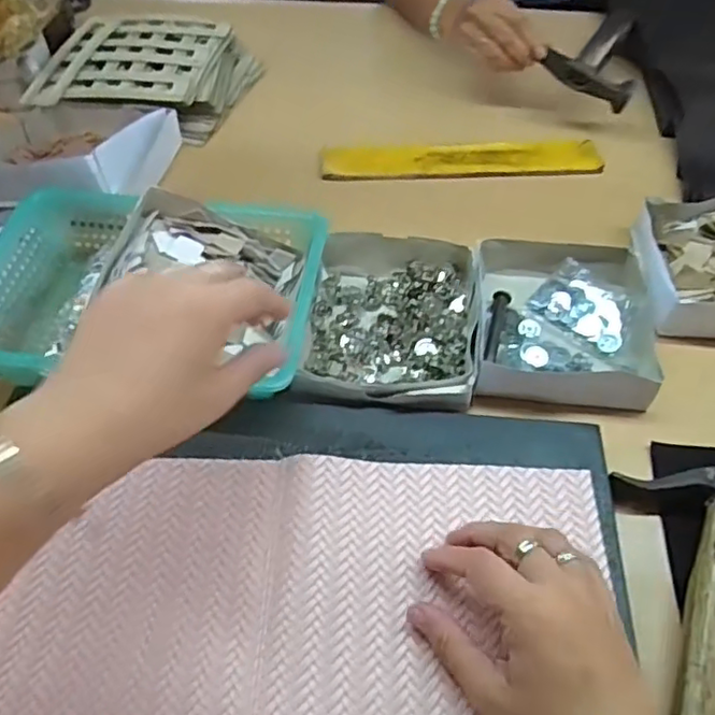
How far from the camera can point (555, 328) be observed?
1.694 ft

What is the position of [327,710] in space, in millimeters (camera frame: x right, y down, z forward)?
(-15, 182, 336)

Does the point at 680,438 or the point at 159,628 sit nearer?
the point at 159,628

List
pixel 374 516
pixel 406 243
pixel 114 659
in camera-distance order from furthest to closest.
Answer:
1. pixel 406 243
2. pixel 374 516
3. pixel 114 659

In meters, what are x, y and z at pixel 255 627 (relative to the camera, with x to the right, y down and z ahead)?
(-0.056, 0.149, 0.360)

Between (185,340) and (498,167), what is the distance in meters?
0.437

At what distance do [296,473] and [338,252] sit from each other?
21.0cm

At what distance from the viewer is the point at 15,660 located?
1.151ft

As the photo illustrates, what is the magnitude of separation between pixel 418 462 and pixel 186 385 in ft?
0.580

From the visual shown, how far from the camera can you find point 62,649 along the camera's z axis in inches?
13.93

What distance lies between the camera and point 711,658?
350 millimetres

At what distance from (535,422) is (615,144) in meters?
0.344

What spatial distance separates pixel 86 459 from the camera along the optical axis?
276 millimetres

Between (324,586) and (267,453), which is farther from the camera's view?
(267,453)

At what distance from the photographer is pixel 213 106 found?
665mm

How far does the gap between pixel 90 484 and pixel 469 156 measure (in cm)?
49.8

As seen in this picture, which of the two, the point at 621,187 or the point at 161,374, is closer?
the point at 161,374

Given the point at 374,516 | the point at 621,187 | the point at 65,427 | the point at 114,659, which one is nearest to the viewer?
the point at 65,427

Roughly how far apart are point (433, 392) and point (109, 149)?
1.144 ft

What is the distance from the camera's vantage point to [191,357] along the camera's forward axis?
0.304 metres

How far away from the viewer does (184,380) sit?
304 mm

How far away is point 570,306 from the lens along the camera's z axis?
0.518 m

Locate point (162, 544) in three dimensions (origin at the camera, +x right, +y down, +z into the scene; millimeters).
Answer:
(-116, 112, 390)
